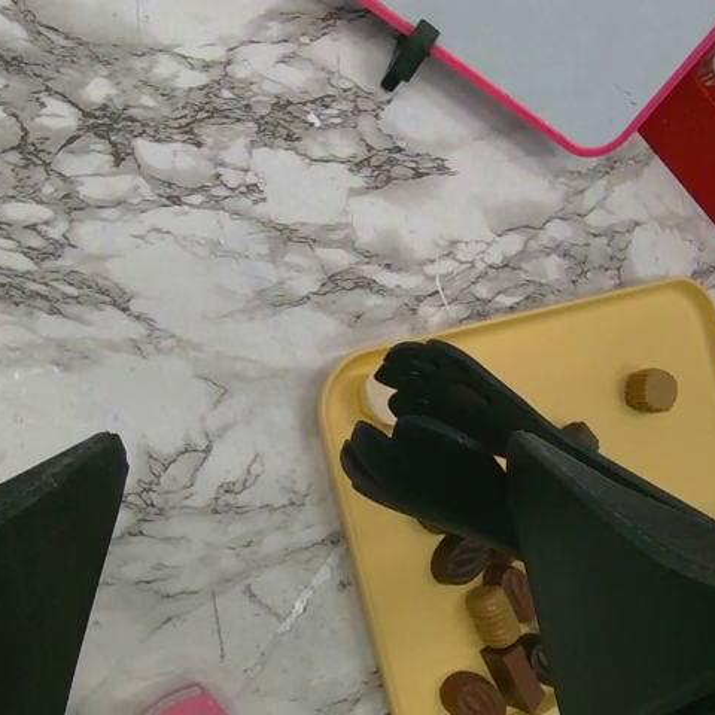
* **the chocolate located at (x=462, y=557) offset from gripper (L/R):** right: 7 cm
* **fingertips to the chocolate located at (x=462, y=557) along approach axis:** 6 cm
* **left or right from the jaws to the yellow tray located at (x=563, y=350):** right
* **forward gap from the gripper tips along the gripper's pointing direction to the yellow tray located at (x=563, y=350):** 18 cm
